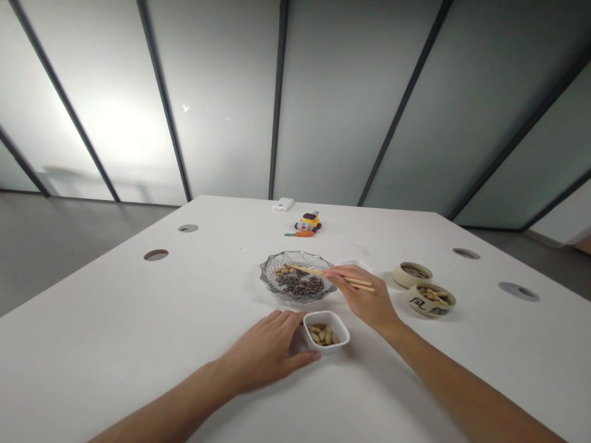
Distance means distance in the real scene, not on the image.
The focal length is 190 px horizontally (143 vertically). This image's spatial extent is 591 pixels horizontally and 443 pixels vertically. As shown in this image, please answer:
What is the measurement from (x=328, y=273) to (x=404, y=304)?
23.8 centimetres

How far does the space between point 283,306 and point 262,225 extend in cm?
40.1

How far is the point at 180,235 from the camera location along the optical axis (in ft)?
1.996

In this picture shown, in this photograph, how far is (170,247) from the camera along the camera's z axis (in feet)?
1.775

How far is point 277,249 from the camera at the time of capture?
0.603 m

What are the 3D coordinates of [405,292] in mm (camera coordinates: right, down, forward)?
(244, 214, 465)

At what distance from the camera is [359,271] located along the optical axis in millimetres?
351

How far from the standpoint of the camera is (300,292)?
43.0 cm

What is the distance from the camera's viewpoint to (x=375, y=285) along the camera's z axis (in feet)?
1.040

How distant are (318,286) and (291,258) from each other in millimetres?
111

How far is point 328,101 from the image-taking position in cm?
159.8

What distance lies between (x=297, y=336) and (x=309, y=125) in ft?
6.414

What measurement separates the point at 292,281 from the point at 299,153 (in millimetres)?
1790

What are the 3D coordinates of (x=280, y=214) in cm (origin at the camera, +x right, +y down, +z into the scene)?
(-7.0, -3.9, 82.7)

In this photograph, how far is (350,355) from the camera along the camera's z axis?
0.323m

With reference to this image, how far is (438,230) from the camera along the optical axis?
0.864m

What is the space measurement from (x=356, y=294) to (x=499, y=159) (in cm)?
262.3

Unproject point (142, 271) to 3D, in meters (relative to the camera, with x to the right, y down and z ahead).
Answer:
(-0.384, 0.167, 0.433)
